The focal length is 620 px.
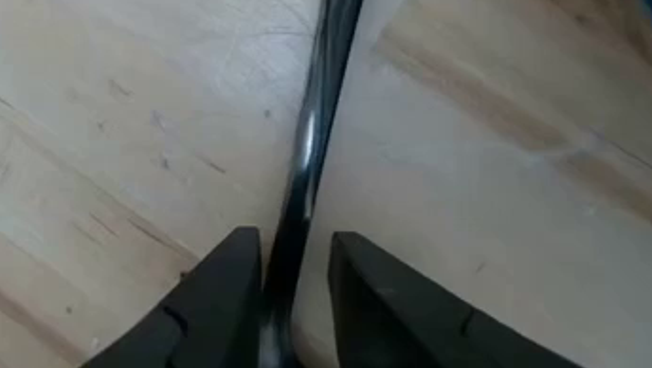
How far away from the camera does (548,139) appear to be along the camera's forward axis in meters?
0.12

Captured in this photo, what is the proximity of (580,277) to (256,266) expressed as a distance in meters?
0.06

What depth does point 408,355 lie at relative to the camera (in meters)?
0.07

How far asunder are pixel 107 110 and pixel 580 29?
90 mm

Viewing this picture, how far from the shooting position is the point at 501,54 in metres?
0.12

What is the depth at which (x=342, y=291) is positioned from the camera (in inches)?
3.83

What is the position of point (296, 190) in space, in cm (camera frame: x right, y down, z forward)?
(-0.6, 0.1, 11.4)

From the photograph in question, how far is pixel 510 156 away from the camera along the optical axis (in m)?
0.12

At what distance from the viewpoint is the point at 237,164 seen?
11.3cm

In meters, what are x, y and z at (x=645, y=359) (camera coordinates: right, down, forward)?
(0.056, 0.031, 0.120)

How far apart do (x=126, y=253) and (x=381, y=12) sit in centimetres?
6.6

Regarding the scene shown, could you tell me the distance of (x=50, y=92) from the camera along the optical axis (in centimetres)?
11.0

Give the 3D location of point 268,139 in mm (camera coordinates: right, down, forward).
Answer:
(-11, -8, 114)

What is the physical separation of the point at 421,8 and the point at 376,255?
50 millimetres

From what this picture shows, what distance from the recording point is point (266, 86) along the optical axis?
11.4cm

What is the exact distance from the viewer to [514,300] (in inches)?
4.65

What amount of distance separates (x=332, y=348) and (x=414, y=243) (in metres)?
0.02

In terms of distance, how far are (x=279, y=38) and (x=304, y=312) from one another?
1.98 inches
